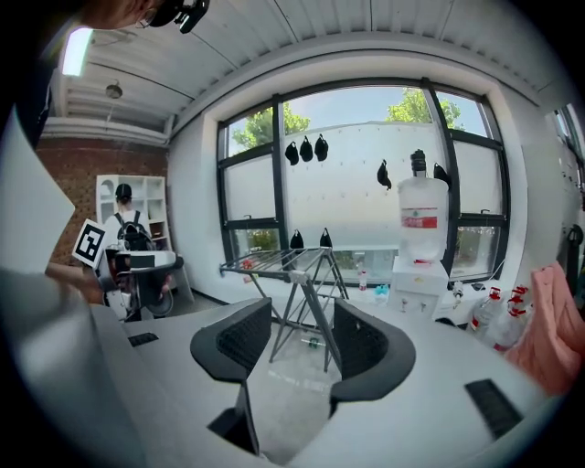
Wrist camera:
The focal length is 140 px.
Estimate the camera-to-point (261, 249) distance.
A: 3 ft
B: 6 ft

B: 6 ft

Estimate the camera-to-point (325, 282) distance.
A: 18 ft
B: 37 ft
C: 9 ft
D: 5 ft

D: 5 ft

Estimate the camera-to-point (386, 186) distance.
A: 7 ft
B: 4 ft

B: 4 ft

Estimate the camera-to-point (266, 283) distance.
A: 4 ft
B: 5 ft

B: 5 ft

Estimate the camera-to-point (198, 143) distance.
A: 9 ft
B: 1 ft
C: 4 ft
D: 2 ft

C: 4 ft

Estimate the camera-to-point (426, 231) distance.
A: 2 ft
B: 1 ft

A: 2 ft

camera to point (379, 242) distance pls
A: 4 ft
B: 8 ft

A: 4 ft

